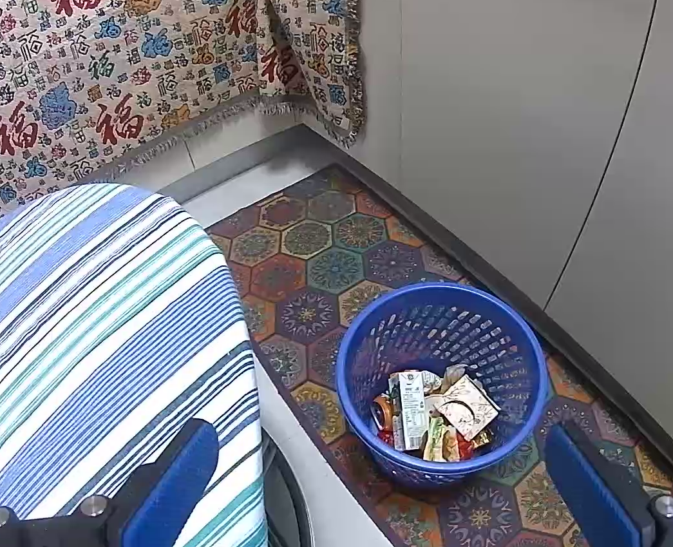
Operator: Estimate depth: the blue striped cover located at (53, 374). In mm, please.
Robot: 239
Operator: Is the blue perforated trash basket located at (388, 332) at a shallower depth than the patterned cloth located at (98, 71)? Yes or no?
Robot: yes
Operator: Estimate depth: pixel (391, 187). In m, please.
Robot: 0.936
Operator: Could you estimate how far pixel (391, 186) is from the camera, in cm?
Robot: 93.3
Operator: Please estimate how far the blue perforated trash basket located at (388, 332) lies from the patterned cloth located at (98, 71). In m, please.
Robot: 0.843
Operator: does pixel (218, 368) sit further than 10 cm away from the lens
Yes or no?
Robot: yes
